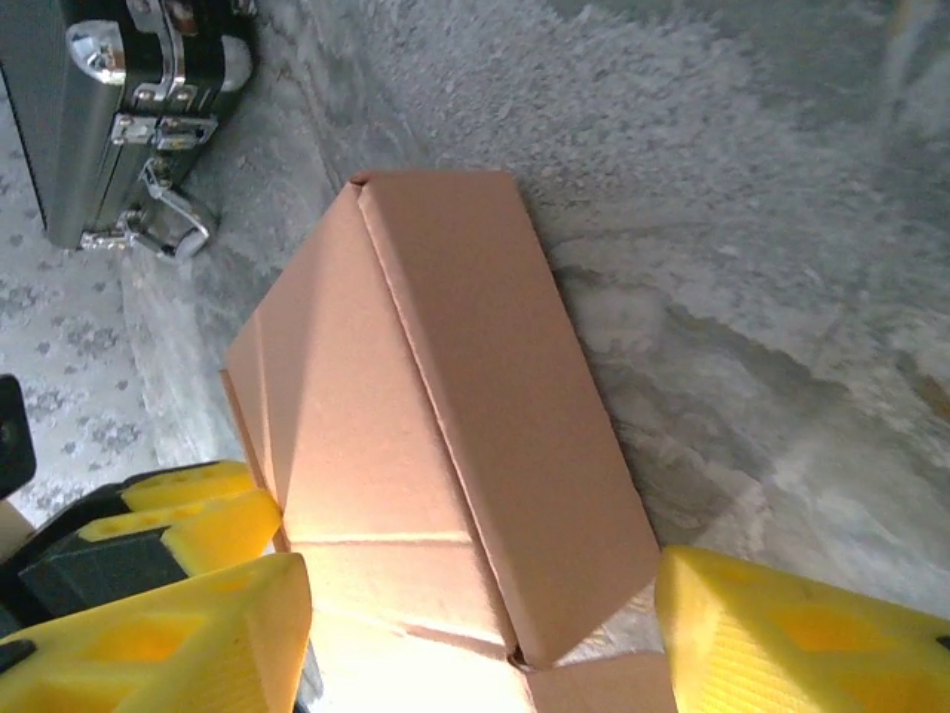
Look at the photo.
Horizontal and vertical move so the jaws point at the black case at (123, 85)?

134 mm to the left, 72 mm up

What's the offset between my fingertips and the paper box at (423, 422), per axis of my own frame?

11 mm to the left, 11 mm up, 29 mm forward

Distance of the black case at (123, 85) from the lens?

216 mm

